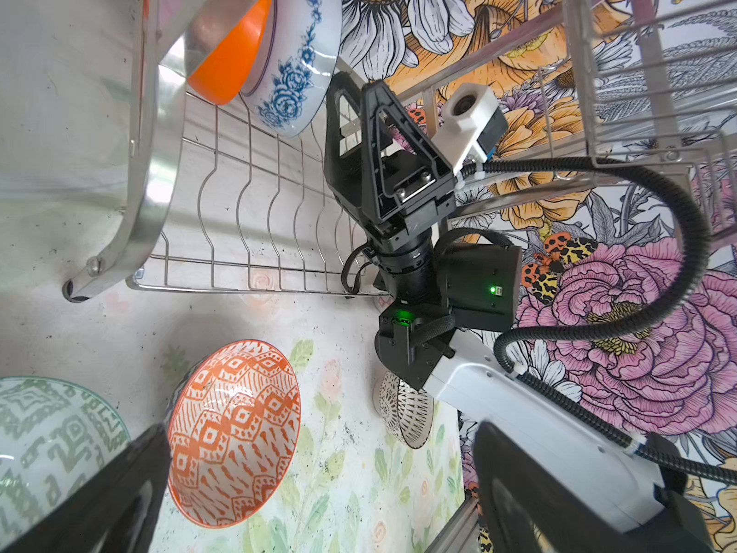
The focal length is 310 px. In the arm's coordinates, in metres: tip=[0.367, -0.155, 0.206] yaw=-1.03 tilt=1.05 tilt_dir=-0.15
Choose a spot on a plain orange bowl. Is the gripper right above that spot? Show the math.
Plain orange bowl: pixel (227, 62)
Spot straight below the gripper: (111, 396)
Offset right in the image ≈ 0.003 m
Offset up in the image ≈ 0.195 m
Image right, in the arm's axes = (cos(yaw), sin(yaw)) = (cos(-1.03), sin(-1.03)) = (0.515, -0.857)
Image up, in the arm's axes = (-sin(yaw), cos(yaw)) = (0.857, 0.515)
Move = offset right * image right + offset up * image up = 0.003 * (0.515, -0.857) + 0.195 * (0.857, 0.515) = (0.169, 0.098) m
New position = tip + move = (0.367, -0.155) + (0.169, 0.098) = (0.536, -0.057) m
Distance to move = sqrt(0.169^2 + 0.098^2) = 0.195 m
Lined up (within 0.02 m)? 0.195 >= 0.02, so no
